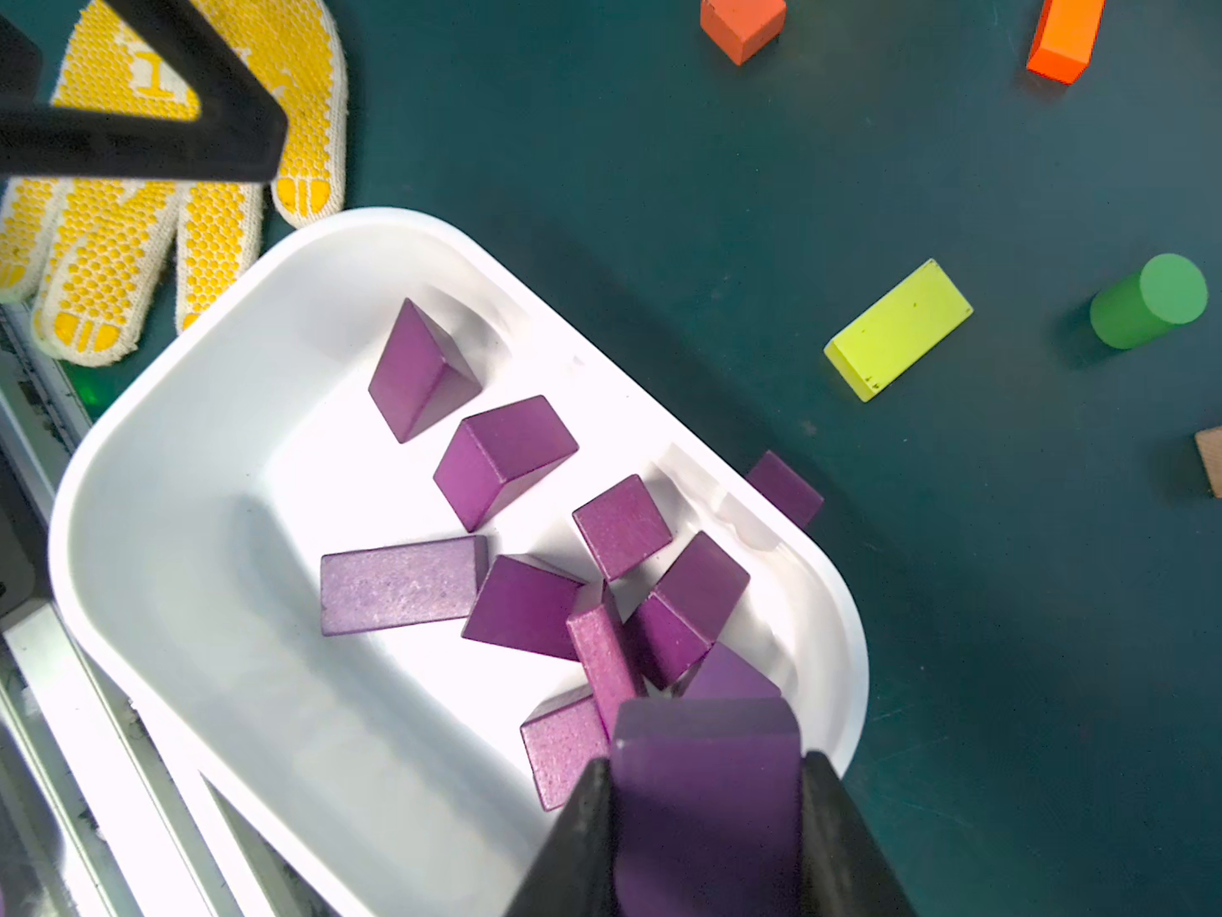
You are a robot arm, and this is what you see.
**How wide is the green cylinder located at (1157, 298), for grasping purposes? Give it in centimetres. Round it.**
Roughly 3 centimetres.

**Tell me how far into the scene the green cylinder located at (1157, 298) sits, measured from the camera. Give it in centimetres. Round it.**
Roughly 24 centimetres.

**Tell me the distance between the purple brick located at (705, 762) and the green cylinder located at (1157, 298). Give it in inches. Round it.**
Roughly 11 inches.

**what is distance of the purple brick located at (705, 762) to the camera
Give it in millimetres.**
Roughly 83 millimetres.

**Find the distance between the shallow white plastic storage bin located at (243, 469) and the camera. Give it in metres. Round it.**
Roughly 0.23 metres.

